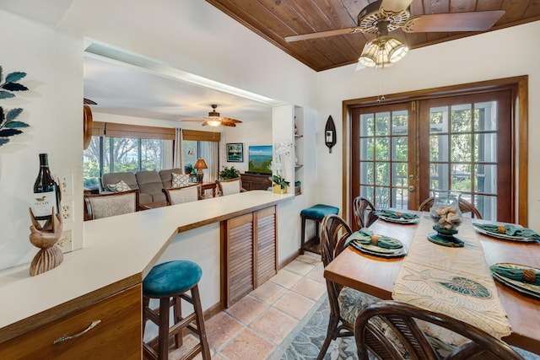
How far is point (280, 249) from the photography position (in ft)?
9.80

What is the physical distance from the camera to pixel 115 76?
3.02m

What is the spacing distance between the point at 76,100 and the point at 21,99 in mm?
211

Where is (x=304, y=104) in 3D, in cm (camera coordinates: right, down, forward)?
(48, -106, 335)

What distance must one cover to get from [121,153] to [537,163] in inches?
291

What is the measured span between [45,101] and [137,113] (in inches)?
190

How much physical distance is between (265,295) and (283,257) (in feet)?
2.34

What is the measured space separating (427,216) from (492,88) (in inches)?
66.7

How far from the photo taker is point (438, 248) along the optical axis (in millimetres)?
1516

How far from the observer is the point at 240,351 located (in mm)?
1719

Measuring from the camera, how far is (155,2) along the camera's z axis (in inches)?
64.7

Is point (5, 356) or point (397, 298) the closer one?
point (5, 356)

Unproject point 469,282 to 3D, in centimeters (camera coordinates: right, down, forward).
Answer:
(92, 48, 111)

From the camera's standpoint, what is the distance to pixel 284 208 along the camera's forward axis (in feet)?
9.95

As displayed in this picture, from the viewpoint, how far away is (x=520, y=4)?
2.13m

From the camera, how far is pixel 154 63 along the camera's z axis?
173 centimetres

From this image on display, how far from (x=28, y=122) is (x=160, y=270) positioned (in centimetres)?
103

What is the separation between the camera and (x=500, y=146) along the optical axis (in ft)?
8.68

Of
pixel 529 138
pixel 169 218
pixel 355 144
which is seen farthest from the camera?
pixel 355 144

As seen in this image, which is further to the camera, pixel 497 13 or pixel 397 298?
pixel 497 13

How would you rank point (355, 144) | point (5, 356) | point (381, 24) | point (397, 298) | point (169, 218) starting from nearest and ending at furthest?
1. point (5, 356)
2. point (397, 298)
3. point (381, 24)
4. point (169, 218)
5. point (355, 144)

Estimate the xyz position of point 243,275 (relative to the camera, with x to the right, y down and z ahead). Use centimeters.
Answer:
(-26, 93, 233)

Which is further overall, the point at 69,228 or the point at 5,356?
the point at 69,228
